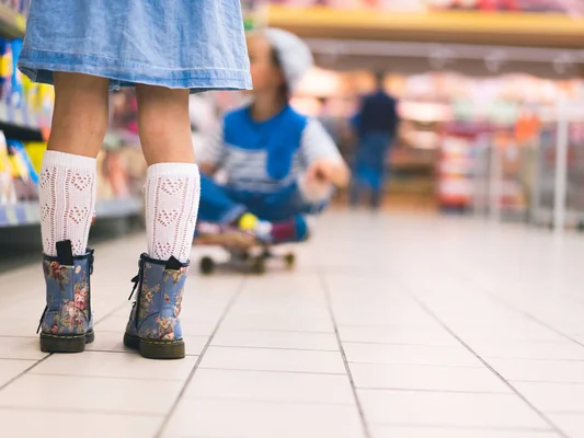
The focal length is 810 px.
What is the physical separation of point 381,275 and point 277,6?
7666mm

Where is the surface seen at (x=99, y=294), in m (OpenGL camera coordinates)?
(-0.58, -0.23, -2.44)

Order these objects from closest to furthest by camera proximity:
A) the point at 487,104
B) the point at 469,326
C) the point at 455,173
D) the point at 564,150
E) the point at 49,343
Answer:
the point at 49,343 < the point at 469,326 < the point at 564,150 < the point at 455,173 < the point at 487,104

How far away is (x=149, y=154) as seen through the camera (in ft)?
5.19

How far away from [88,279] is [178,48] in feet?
1.60

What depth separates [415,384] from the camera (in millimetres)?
1428

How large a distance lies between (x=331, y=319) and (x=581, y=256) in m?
2.62

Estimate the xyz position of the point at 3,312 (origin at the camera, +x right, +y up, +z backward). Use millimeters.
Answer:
(-726, -236, -2033)

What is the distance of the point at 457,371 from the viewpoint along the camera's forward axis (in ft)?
5.07

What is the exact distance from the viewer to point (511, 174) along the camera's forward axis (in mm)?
8873

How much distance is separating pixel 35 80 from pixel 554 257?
3230 mm

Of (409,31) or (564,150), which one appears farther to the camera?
(409,31)

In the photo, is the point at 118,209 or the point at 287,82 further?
the point at 118,209

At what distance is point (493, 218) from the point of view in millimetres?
8715

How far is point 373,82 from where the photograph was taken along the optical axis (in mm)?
12207

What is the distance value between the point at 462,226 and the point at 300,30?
4566 millimetres

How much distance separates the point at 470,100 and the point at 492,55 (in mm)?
709

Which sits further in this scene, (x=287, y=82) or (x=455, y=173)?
(x=455, y=173)

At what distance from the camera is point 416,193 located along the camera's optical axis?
12.1 metres

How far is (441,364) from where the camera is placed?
1.61 metres

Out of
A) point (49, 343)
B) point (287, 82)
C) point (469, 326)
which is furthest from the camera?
point (287, 82)

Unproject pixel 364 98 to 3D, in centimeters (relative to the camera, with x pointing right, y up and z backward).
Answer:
(88, 148, -990)

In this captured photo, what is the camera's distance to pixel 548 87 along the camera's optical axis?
12277mm
